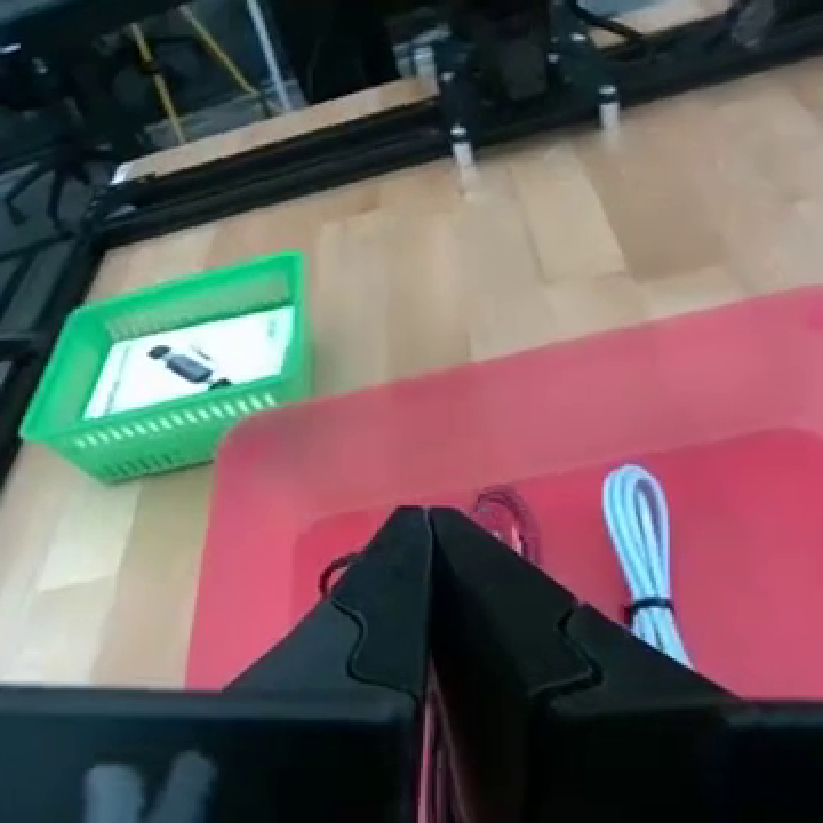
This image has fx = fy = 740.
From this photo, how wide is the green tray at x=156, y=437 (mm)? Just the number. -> 153
